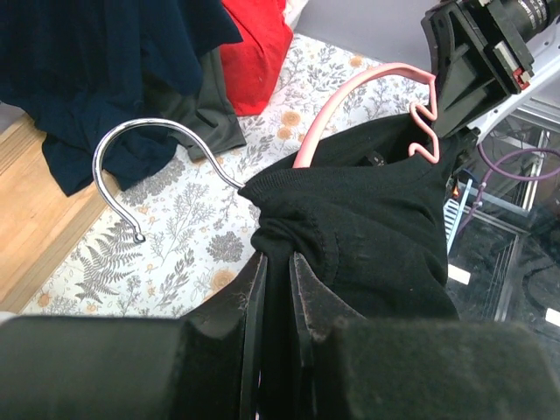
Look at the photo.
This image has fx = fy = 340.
* **point (445, 95) depth estimate:** 32 cm
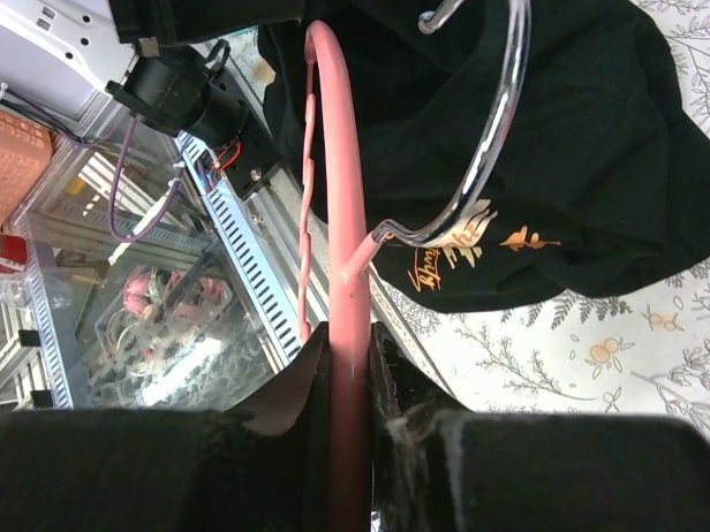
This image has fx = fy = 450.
* **point (515, 228) depth estimate:** 32 cm
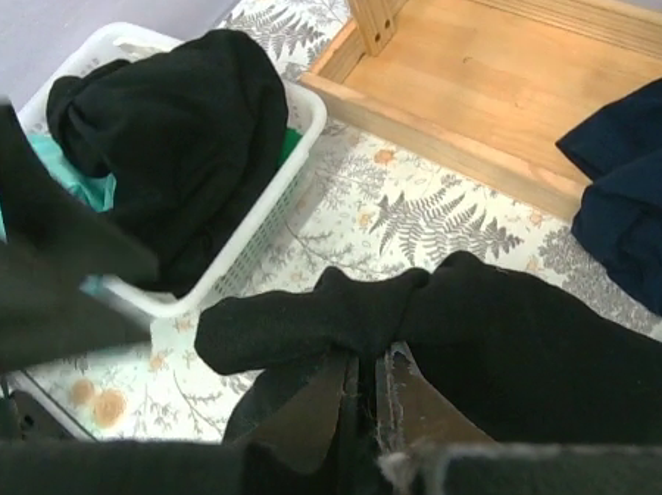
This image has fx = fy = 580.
* **point (475, 429) depth estimate:** 8 cm
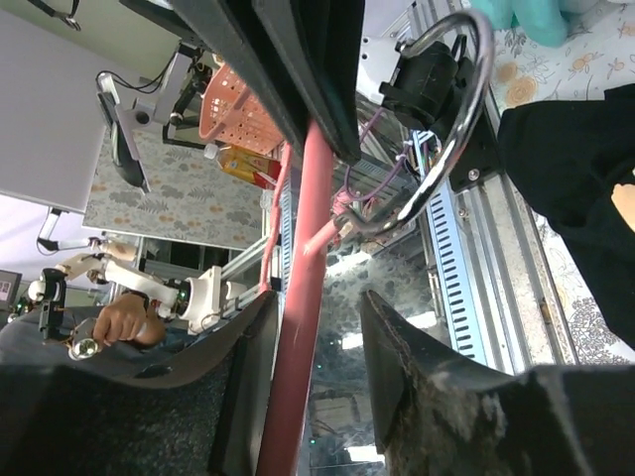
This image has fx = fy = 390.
* **point (399, 249) depth estimate:** 58 cm
